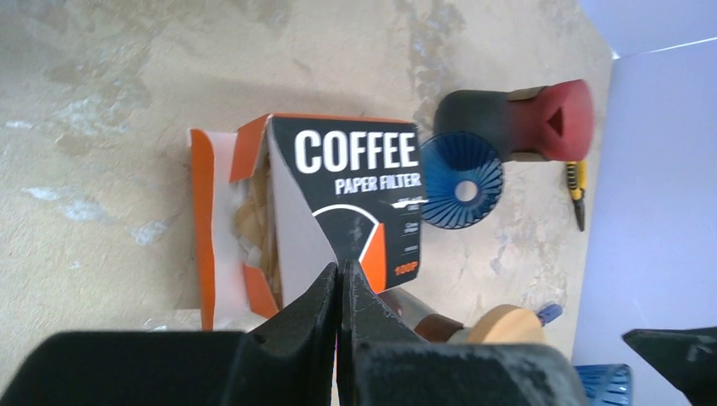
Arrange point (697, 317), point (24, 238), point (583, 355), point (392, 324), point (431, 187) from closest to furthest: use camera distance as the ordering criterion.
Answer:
point (392, 324) < point (24, 238) < point (431, 187) < point (697, 317) < point (583, 355)

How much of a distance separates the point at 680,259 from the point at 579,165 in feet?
0.866

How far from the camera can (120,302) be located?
217 mm

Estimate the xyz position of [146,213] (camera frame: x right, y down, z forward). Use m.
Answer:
(-0.134, 0.005, 0.222)

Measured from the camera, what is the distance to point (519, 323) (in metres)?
0.247

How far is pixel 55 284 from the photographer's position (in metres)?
0.196

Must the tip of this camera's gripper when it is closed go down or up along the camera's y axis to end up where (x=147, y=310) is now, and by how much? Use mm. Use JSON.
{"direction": "down", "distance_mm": 42}

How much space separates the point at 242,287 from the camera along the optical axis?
25.8cm

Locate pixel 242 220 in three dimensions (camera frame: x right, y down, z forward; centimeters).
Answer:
(-8.0, 0.9, 23.9)

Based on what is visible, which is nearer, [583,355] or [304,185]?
[304,185]

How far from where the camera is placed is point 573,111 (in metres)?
0.308

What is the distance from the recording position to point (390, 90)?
0.346 metres

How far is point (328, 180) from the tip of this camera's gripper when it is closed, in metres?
0.106

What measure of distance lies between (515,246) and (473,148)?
24.0cm

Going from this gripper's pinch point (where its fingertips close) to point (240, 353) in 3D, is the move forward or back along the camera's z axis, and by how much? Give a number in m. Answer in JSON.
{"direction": "back", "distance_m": 0.115}

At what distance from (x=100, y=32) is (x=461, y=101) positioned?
30.5 cm

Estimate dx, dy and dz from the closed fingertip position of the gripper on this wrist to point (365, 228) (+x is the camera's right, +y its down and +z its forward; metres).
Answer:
(0.009, -0.008, 0.120)

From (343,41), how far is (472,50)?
191 millimetres

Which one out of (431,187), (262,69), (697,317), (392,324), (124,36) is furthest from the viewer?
(697,317)

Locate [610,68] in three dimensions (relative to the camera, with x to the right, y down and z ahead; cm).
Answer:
(50.8, -28.4, 73.9)

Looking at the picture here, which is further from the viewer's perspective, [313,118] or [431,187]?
[431,187]

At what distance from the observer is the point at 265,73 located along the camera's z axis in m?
0.265

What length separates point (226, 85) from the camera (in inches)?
9.75

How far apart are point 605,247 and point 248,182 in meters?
0.783

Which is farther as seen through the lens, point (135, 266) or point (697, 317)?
point (697, 317)

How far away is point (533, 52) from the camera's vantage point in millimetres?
523

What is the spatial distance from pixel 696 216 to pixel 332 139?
0.753 m
